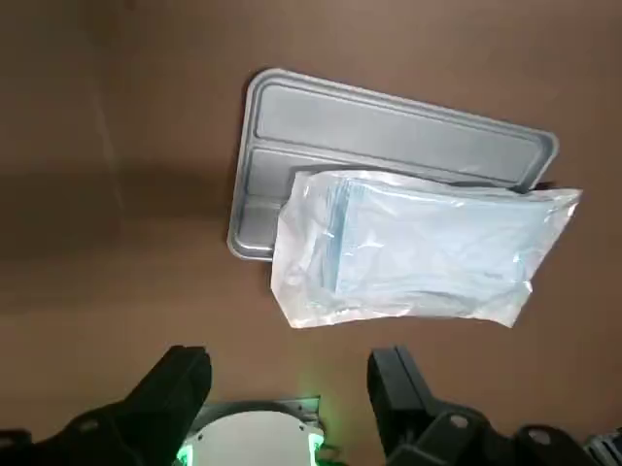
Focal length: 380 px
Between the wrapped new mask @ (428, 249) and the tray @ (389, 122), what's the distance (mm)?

roughly 105 millimeters

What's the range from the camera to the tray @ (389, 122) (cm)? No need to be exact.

The depth is 26 centimeters.

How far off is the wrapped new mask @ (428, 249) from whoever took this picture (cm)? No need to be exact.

About 30 centimeters from the camera.

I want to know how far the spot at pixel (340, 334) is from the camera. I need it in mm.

400 millimeters.

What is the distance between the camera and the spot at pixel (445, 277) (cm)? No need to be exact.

I'd say 32 centimeters.

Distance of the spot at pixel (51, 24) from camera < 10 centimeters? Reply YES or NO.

NO

